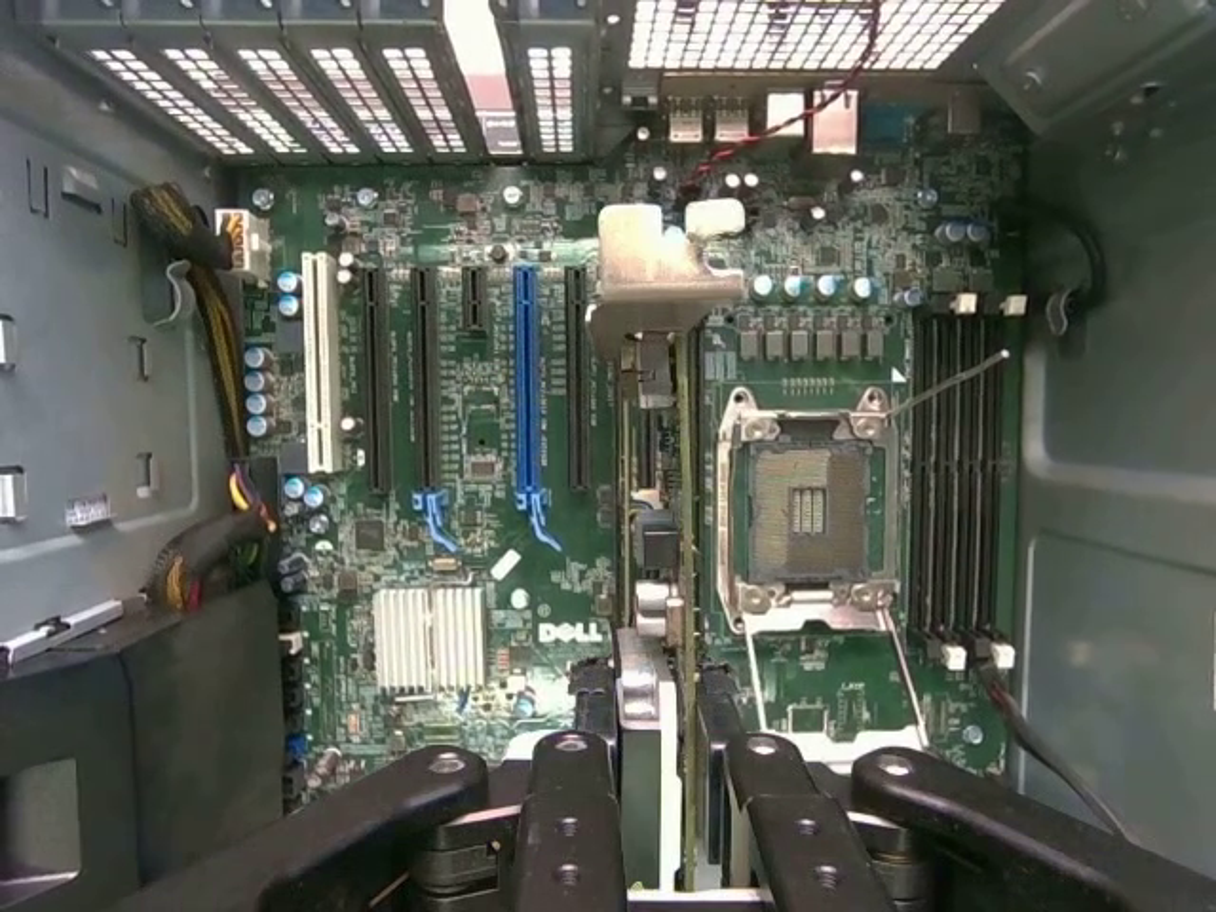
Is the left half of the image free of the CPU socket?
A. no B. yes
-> B. yes
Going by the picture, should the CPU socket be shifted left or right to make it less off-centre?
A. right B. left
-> B. left
